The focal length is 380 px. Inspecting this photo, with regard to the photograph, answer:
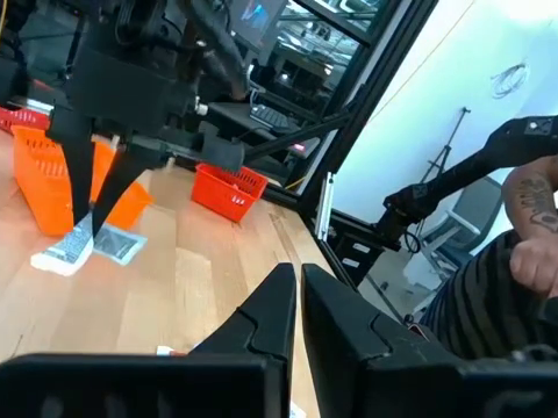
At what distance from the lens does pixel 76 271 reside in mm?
344

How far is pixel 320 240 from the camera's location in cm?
75.2

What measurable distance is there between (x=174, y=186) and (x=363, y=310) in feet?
2.02

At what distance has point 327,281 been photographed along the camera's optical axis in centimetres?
9.2

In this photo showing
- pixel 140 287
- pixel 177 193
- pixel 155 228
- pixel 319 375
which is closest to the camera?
pixel 319 375

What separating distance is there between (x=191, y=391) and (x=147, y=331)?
321 millimetres

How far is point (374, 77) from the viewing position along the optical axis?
68.0 cm

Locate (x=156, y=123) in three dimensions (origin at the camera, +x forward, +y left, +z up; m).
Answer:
(0.240, 0.080, 0.056)

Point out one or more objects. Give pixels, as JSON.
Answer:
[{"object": "person", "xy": [541, 232]}]

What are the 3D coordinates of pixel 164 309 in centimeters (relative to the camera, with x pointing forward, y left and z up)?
(36.1, 11.3, -9.9)

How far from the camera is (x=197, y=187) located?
627mm

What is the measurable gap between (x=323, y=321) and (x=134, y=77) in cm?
20.5

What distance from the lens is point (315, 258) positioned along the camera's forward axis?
0.68 meters

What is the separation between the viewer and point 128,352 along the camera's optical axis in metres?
0.29

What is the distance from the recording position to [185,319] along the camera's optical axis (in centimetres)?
36.2

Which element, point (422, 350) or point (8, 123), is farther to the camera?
point (8, 123)

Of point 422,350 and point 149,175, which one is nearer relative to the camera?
point 422,350

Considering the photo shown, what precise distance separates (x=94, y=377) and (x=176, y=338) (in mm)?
324
